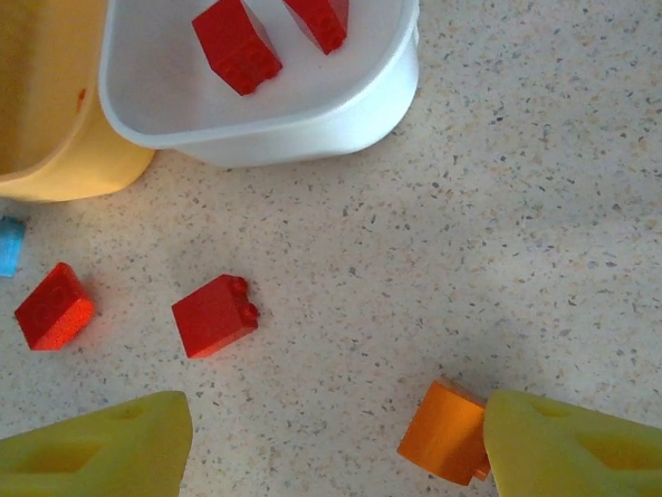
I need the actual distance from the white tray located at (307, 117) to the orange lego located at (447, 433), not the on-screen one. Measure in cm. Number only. 13.3
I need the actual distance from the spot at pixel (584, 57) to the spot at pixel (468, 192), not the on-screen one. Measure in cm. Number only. 8.1
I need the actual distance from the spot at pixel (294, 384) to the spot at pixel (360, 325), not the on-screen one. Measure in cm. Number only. 4.6
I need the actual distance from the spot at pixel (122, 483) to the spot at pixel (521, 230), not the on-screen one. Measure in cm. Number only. 18.2
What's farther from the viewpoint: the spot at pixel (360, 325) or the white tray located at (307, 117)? spot at pixel (360, 325)
